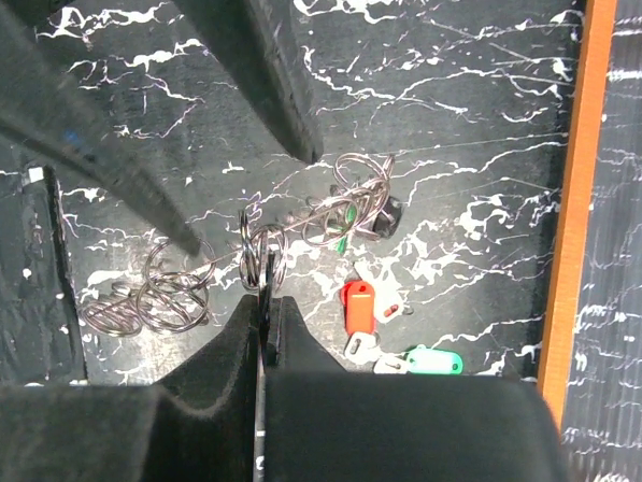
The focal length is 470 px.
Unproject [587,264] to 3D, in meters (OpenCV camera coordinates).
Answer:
(0.223, 0.020, 0.402)

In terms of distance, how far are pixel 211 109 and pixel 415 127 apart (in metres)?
0.163

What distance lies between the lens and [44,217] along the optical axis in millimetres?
339

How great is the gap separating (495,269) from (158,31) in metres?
0.327

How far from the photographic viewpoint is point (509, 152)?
394mm

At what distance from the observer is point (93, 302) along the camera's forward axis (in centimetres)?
34.1

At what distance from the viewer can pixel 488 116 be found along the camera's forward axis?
39.1cm

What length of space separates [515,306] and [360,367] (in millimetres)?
139

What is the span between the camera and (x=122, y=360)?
13.56 inches

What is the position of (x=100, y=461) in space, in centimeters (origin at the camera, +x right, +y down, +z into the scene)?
(-1.4, 1.4, 2.9)

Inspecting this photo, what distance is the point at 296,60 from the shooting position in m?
0.118

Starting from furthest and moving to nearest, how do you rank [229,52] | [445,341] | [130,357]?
[445,341] > [130,357] > [229,52]

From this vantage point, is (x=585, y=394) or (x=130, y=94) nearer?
(x=130, y=94)

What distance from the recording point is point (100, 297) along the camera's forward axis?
34.2cm

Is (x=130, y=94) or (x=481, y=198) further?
(x=481, y=198)

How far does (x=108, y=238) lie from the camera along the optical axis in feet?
1.129

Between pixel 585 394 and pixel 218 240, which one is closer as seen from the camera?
pixel 218 240

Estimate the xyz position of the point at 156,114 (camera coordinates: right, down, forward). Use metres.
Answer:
(-0.126, -0.097, 0.351)

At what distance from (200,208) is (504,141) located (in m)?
0.253

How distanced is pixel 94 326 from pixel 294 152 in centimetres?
27.4

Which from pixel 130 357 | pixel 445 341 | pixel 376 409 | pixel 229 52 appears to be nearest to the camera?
pixel 376 409

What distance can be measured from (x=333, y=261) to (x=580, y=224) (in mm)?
197

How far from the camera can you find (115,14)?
1.139 ft
